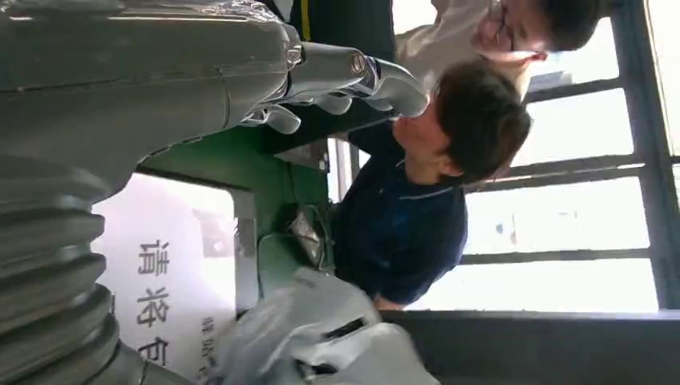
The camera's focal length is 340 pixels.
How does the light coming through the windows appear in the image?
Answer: It is very bright, leaving the windows mostly washed out to white.
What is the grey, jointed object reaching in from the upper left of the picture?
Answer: It is a robotic hand with jointed fingers.
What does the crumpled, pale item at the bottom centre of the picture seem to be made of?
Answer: It seems to be made of thin, flexible plastic.
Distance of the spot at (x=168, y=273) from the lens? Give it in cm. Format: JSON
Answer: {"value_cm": 29.4}
